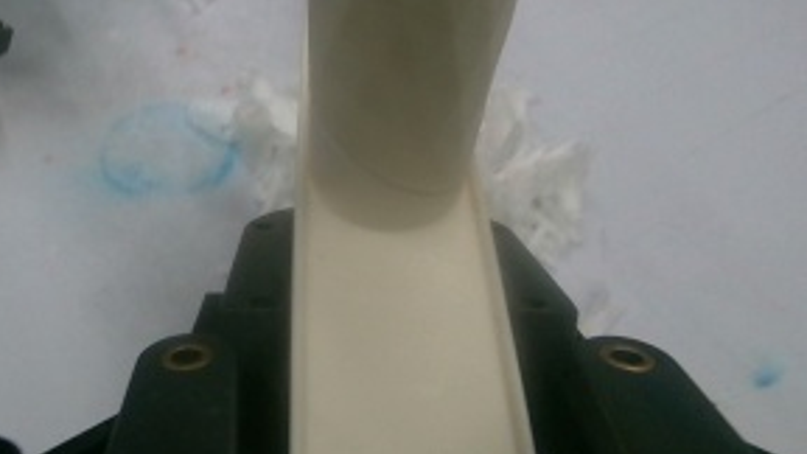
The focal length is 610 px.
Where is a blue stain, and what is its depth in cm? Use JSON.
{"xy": [166, 155], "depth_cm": 22.1}
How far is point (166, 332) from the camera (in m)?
0.184
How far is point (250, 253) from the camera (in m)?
0.094
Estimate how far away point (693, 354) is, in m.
0.190
